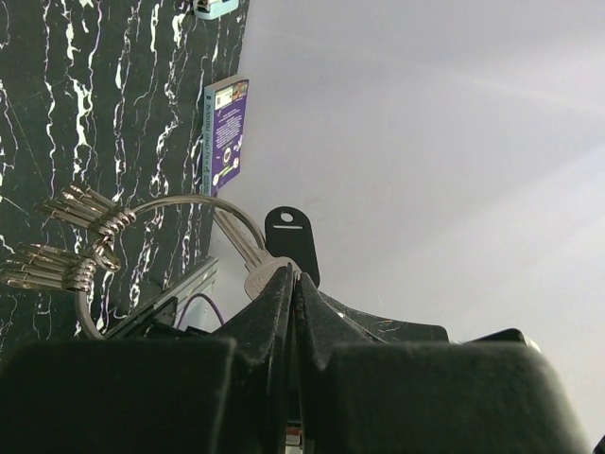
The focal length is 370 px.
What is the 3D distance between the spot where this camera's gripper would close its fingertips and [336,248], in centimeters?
66.1

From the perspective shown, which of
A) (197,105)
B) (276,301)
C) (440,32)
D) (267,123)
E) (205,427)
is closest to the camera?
(205,427)

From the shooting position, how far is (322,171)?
763 millimetres

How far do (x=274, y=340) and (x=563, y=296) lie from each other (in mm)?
851

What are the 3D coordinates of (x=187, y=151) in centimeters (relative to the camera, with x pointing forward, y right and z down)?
(60.1, -17.6, -12.6)

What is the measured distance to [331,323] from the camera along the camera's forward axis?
3.47 inches

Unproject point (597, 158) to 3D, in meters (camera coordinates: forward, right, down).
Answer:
(0.646, 0.534, -0.126)

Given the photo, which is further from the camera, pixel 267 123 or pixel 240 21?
pixel 267 123

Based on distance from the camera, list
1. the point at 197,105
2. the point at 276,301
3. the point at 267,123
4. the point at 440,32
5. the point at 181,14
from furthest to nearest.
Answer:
the point at 267,123, the point at 440,32, the point at 197,105, the point at 181,14, the point at 276,301

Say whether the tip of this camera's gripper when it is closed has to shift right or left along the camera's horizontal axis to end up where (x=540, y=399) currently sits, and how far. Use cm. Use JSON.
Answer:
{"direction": "right", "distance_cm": 2.2}

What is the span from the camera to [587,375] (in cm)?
76.2

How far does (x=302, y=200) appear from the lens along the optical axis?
79.0 cm

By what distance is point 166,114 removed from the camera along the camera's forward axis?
510mm

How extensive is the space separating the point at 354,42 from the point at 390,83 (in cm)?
10.3

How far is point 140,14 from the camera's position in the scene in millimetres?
402

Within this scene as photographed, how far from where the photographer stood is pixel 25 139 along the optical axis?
12.16 inches

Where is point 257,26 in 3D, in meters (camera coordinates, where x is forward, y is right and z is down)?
(0.705, -0.073, -0.388)

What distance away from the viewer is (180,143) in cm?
56.9

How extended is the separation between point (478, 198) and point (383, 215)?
18.3cm

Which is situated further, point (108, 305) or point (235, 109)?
point (235, 109)

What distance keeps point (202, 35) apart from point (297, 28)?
228mm

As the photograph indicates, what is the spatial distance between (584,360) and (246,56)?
0.922m

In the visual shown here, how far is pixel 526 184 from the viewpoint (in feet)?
2.247

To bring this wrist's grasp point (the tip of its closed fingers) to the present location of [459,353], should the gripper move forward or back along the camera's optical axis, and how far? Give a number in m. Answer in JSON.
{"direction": "back", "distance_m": 0.116}

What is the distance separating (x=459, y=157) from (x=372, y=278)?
30.2cm

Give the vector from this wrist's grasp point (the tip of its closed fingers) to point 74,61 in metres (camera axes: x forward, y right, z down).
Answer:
(0.186, -0.201, -0.172)

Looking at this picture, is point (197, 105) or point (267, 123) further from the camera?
point (267, 123)
